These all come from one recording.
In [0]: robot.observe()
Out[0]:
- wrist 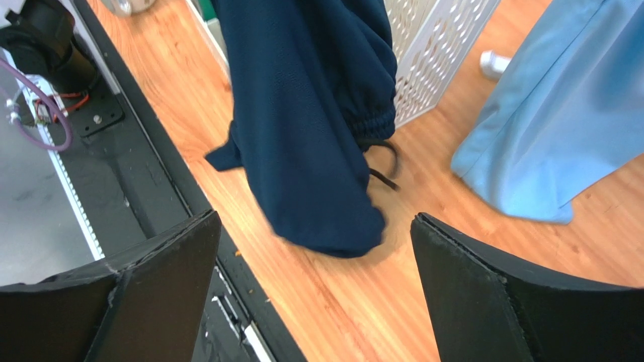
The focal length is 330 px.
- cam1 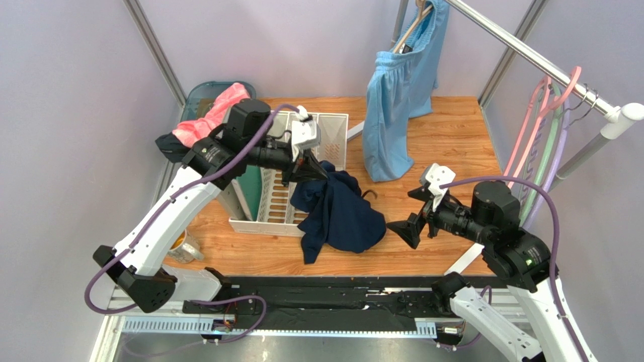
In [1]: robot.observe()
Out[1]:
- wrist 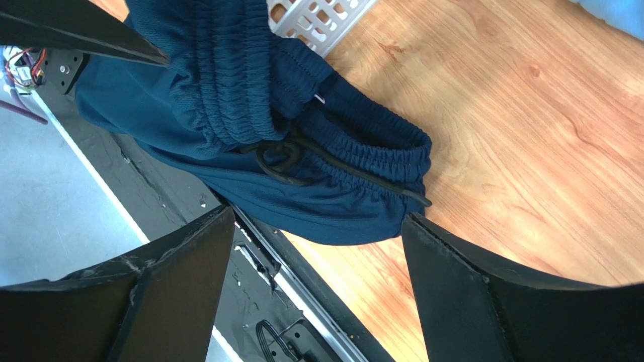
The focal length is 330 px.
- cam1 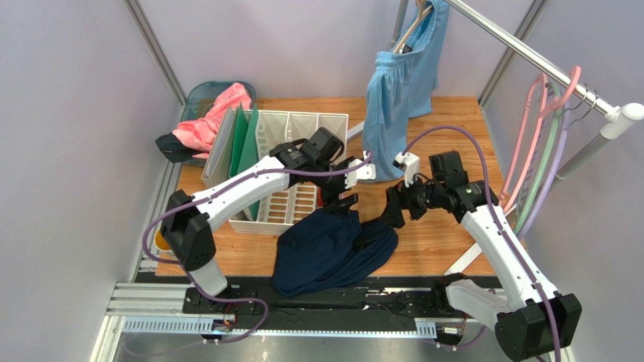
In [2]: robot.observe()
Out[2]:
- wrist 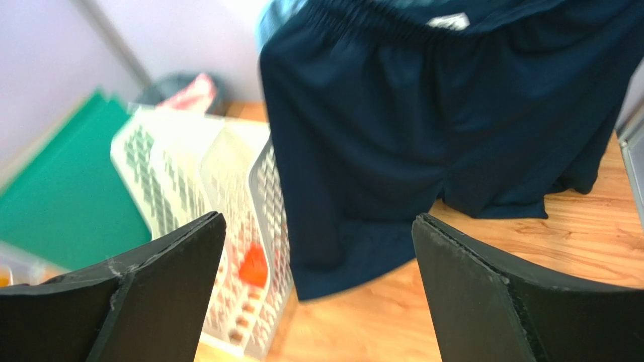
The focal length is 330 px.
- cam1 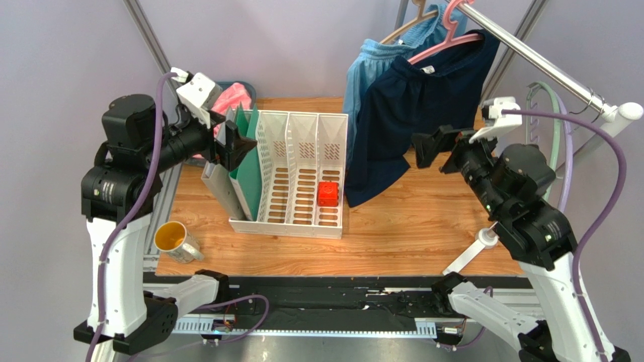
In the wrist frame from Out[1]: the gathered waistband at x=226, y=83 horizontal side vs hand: Left
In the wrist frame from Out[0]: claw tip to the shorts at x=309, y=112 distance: 12.3 cm
